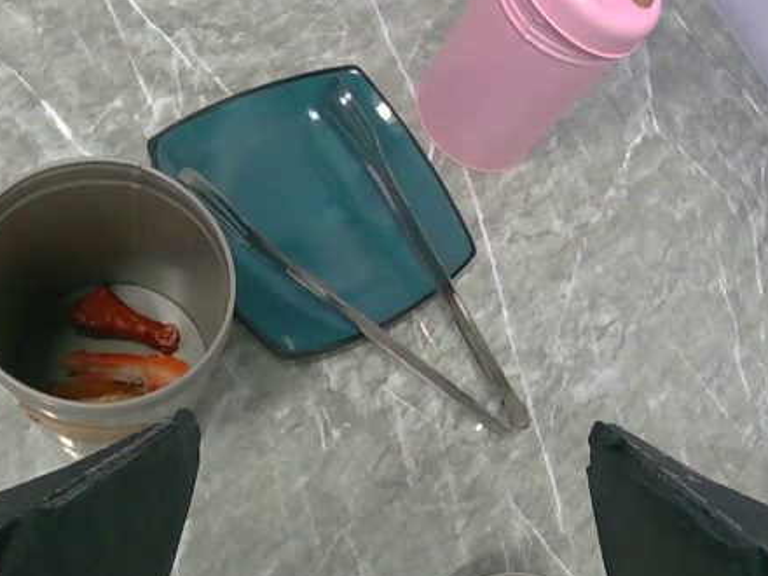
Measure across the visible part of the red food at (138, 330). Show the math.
True size ≈ 5.9 cm
Edge pixels: (79, 300), (175, 349)
Size in the image = √((175 − 79)² + (349 − 300)²) = 108 px
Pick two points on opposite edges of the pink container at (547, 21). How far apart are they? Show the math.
True size ≈ 9.8 cm
Edge pixels: (468, 4), (595, 79)
Size in the image = √((595 − 468)² + (79 − 4)²) = 147 px
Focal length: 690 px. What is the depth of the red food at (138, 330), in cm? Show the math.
Distance from the camera = focal length × true size ÷ size in the image = 690 × 5.9 ÷ 108 = 37.7 cm
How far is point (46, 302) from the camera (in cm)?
37.3
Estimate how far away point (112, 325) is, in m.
0.392
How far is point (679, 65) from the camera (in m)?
0.671
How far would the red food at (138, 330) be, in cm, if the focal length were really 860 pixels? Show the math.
Distance from the camera = focal length × true size ÷ size in the image = 860 × 5.9 ÷ 108 = 47.0 cm
